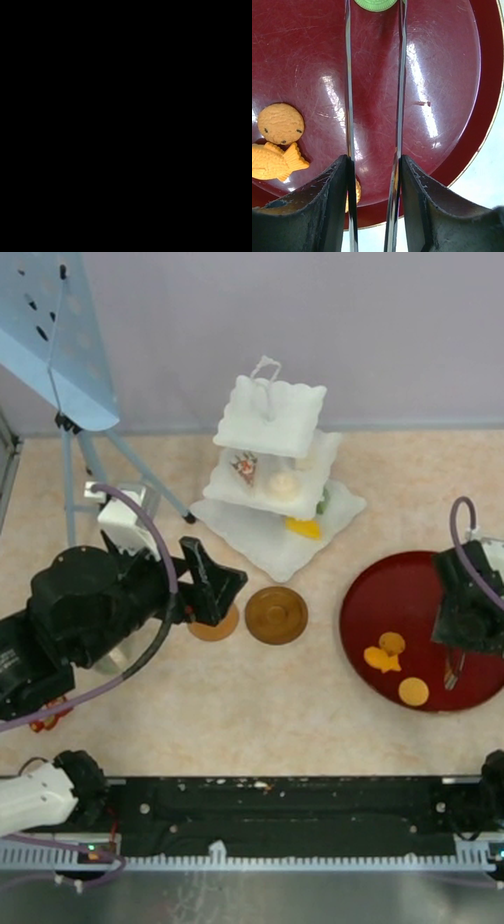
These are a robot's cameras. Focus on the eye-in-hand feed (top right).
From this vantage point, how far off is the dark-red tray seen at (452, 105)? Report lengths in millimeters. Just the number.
225
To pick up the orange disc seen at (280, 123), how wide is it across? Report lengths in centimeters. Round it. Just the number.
4
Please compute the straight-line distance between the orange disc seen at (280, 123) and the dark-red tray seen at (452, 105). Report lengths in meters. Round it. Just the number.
0.17
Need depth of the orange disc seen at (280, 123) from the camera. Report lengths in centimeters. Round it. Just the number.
21
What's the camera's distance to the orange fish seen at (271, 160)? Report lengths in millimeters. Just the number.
216
